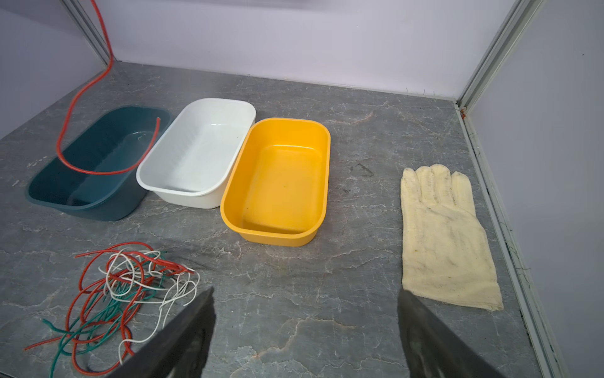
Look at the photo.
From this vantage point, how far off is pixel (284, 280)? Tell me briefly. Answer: Roughly 325 millimetres from the viewpoint.
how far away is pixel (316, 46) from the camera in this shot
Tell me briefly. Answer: Around 602 millimetres.
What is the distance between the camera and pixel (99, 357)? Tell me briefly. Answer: Depth: 276 millimetres.
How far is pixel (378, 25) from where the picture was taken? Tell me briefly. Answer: It's 539 millimetres away.
